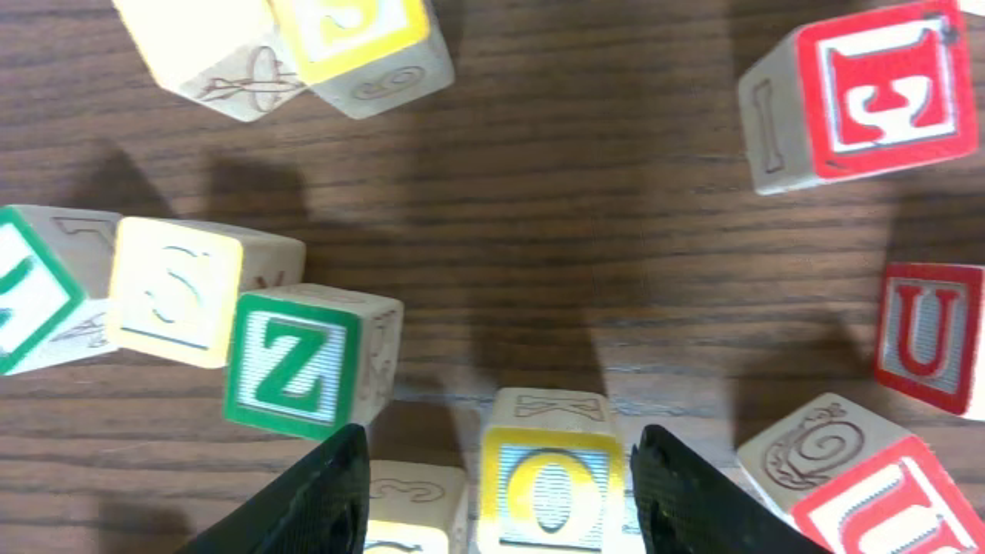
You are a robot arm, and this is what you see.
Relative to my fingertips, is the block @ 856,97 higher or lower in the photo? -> higher
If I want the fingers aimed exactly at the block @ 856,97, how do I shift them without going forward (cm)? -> right: 7.0, up: 6.1
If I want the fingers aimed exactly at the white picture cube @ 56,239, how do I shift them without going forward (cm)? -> left: 10.3, up: 2.9
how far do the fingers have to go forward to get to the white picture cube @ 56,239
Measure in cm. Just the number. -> 3.8
